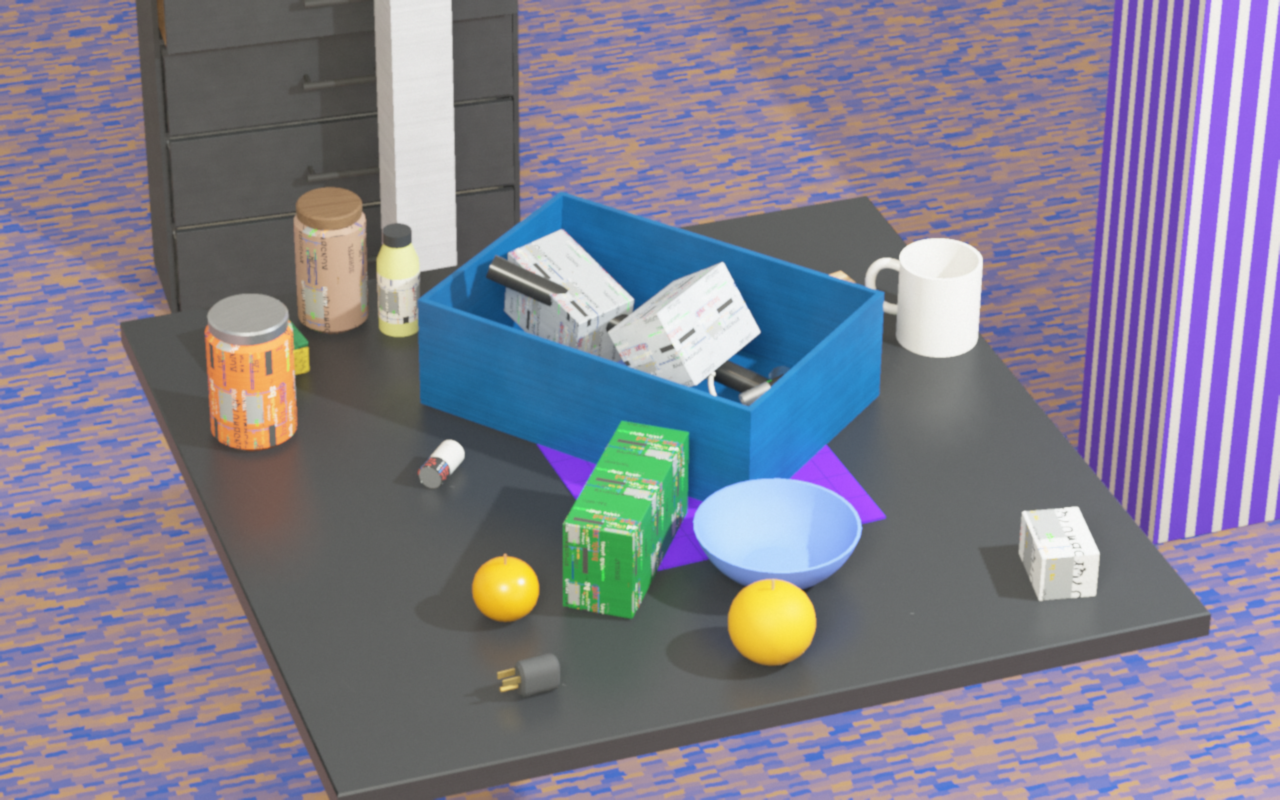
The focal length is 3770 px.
(1) Along the viewing direction, how far away is the box near (1058, 553) in cm? Number only.
Solution: 347
(2) Depth reading at the bowl near (777, 531) in cm? Number only.
Solution: 357
(3) Let me know the depth of the plug near (532, 675). Give it in cm. Number only.
Solution: 335
(4) Straight-line distance, the bowl near (777, 531) to the plug near (532, 675) in cm? Number only.
Solution: 34
(5) Is the camera closer to pixel (937, 345) than to pixel (887, 79)? Answer yes or no.
Solution: yes
(6) Work out how far the box near (1058, 553) is from pixel (887, 79). Give it in cm. Number only.
Solution: 268
(7) Which is the closer of the two, pixel (354, 168) or pixel (425, 352)?
Solution: pixel (425, 352)
